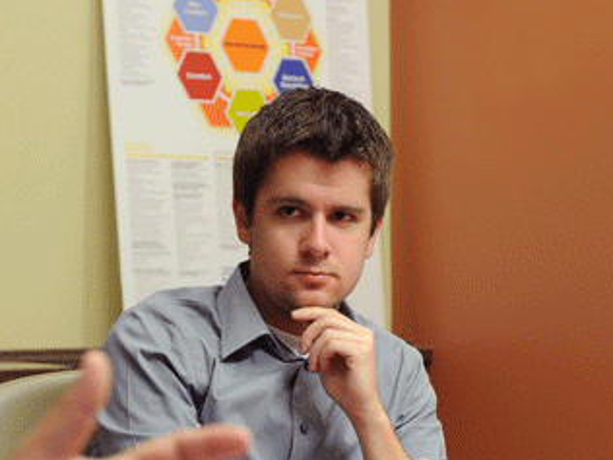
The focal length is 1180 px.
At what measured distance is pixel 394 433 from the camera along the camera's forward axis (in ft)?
5.34

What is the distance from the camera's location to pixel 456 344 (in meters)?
3.08

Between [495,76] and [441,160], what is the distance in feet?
1.01

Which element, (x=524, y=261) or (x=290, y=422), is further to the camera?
(x=524, y=261)

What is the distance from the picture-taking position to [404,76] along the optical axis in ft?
10.6

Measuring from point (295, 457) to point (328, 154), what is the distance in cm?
43

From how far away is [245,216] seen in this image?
1807 mm

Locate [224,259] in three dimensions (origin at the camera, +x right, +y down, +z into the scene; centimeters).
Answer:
(-20, 7, 292)

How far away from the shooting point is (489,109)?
2937 mm

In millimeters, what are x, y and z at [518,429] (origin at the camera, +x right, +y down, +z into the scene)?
(514, 484, 2837)

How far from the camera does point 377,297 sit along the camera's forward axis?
3166 millimetres

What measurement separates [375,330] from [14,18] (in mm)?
1408

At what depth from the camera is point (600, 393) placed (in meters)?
2.56

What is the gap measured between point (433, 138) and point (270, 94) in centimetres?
46

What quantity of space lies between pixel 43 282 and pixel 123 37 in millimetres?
613

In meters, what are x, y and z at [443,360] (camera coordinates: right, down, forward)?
(0.36, 0.35, 3.13)

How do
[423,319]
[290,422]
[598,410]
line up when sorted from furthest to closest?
1. [423,319]
2. [598,410]
3. [290,422]

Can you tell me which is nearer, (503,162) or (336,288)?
(336,288)

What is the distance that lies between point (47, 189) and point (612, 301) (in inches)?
52.7

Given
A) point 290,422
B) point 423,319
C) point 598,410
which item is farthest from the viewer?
point 423,319

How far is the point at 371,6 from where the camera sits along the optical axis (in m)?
3.26

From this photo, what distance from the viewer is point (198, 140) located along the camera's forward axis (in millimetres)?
2928
